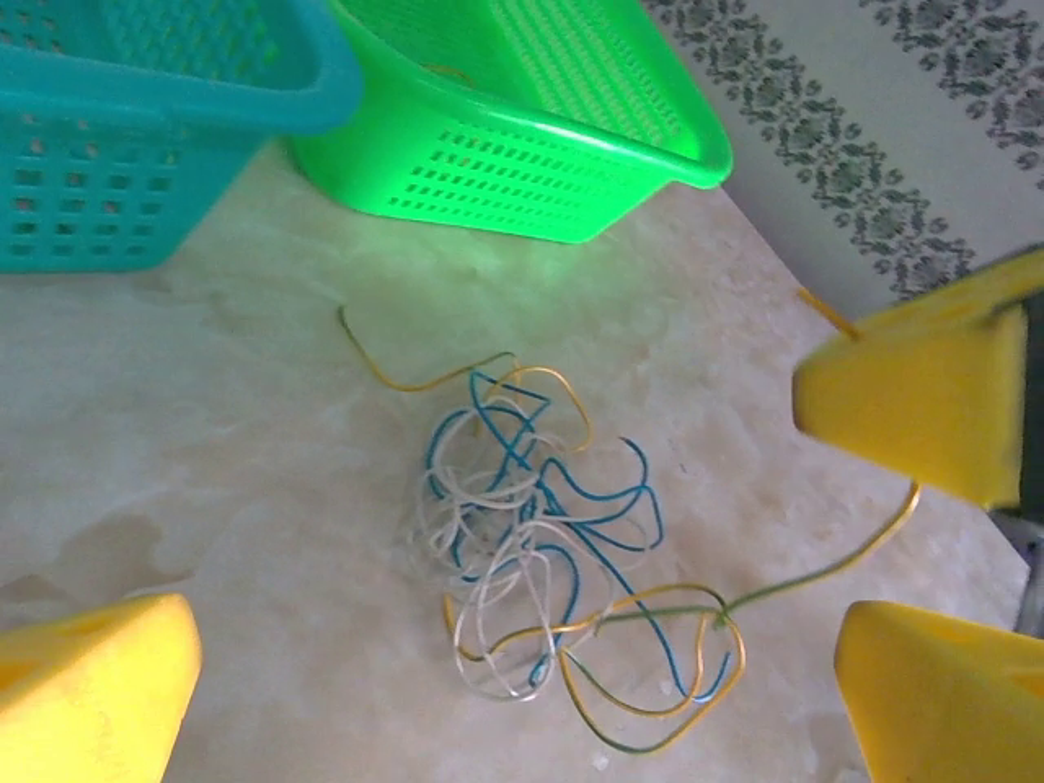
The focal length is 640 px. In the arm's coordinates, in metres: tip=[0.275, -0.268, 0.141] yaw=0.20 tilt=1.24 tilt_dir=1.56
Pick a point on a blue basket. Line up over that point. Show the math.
Blue basket: pixel (139, 105)
Where the gripper would land: (269, 776)
Error right in the image ≈ -0.087 m
Error up in the image ≈ 0.104 m
Image right, in the arm's axes = (cos(yaw), sin(yaw)) = (cos(0.20), sin(0.20)) = (0.980, 0.199)
Image up, in the arm's axes = (-sin(yaw), cos(yaw)) = (-0.199, 0.980)
Move = error right × image right + error up × image up = -0.087 × (0.980, 0.199) + 0.104 × (-0.199, 0.980) = (-0.106, 0.085) m
Target = tip + move = (0.275, -0.268) + (-0.106, 0.085) = (0.169, -0.183) m
Length of the move = √((-0.106)² + 0.085²) = 0.136 m
Already lined up (within 0.02 m)? 0.136 ≥ 0.02, so no
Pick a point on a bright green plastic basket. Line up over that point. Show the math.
Bright green plastic basket: pixel (530, 118)
Where the gripper would land: (269, 776)
Error right in the image ≈ 0.017 m
Error up in the image ≈ 0.217 m
Image right, in the arm's axes = (cos(yaw), sin(yaw)) = (cos(0.20), sin(0.20)) = (0.980, 0.199)
Image up, in the arm's axes = (-sin(yaw), cos(yaw)) = (-0.199, 0.980)
Move = error right × image right + error up × image up = 0.017 × (0.980, 0.199) + 0.217 × (-0.199, 0.980) = (-0.027, 0.216) m
Target = tip + move = (0.275, -0.268) + (-0.027, 0.216) = (0.248, -0.052) m
Length of the move = √((-0.027)² + 0.216²) = 0.218 m
Already lined up (within 0.02 m)? 0.218 ≥ 0.02, so no
